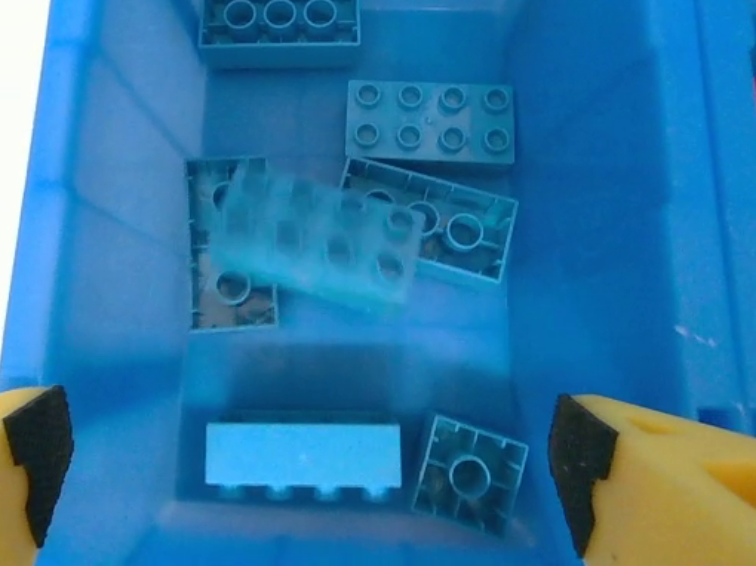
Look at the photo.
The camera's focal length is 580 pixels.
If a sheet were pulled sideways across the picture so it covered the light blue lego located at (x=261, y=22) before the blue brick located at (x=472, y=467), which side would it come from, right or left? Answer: Left
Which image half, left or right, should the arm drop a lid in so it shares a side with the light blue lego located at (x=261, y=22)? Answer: Left
